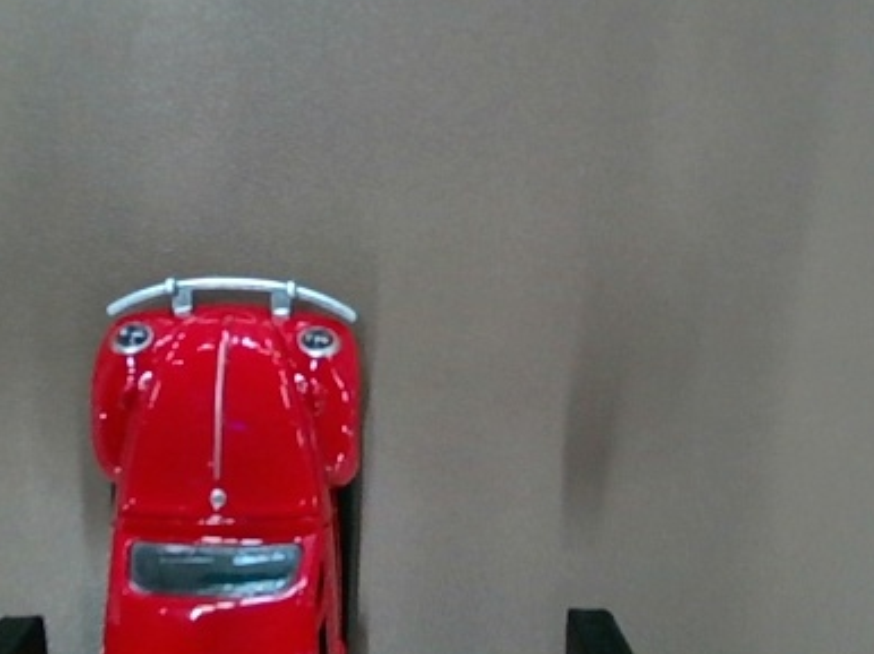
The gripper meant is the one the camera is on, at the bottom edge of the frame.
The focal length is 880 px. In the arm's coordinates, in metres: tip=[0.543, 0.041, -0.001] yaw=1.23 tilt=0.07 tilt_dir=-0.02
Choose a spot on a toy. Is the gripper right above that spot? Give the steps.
Toy: pixel (227, 401)
Going straight down, the gripper lands at: (312, 631)
Error right in the picture: about -0.011 m
Error up in the picture: about 0.050 m
Picture right, in the arm's axes = (cos(yaw), sin(yaw)) = (cos(1.23), sin(1.23)) = (0.334, 0.942)
Picture up, in the arm's axes = (-sin(yaw), cos(yaw)) = (-0.942, 0.334)
Move = error right * picture right + error up * picture up = -0.011 * (0.334, 0.942) + 0.050 * (-0.942, 0.334) = (-0.051, 0.006) m
Target = tip + move = (0.543, 0.041) + (-0.051, 0.006) = (0.492, 0.047) m
Distance to move = sqrt((-0.051)^2 + 0.006^2) = 0.051 m
Lined up (within 0.02 m)? 0.051 >= 0.02, so no
